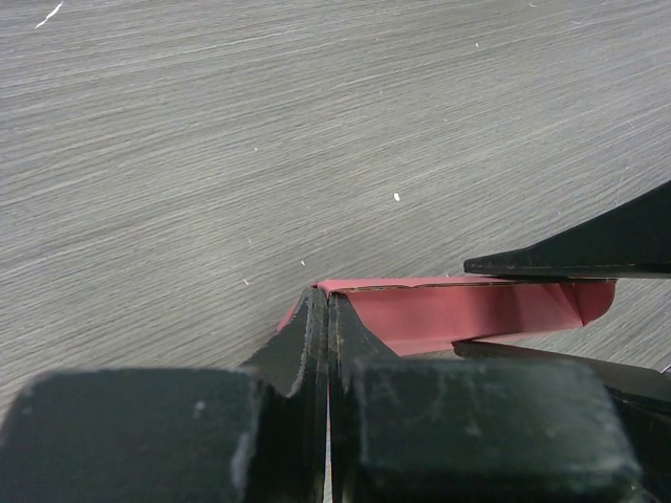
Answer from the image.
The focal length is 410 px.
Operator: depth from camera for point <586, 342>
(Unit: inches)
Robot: 11.0 in
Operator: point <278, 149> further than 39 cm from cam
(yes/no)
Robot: No
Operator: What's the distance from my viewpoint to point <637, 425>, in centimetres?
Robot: 9.7 cm
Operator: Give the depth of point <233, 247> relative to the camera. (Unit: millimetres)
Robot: 233 mm
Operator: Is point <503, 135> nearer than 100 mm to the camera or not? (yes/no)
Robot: No
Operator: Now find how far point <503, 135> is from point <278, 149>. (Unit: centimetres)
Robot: 17.9 cm
